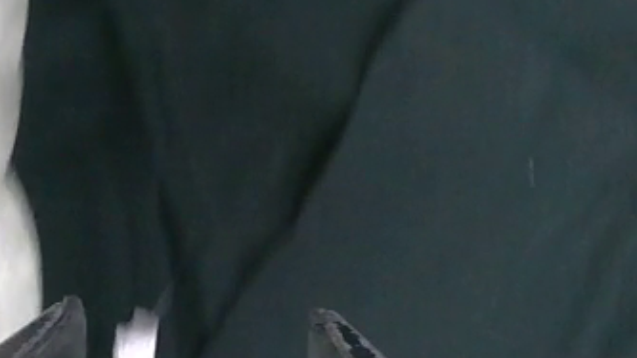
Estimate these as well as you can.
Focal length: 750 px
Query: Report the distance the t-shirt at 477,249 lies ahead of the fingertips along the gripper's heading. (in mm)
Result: Estimated 91 millimetres.
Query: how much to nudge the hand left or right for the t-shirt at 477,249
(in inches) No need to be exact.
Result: My estimate is 4 inches right.
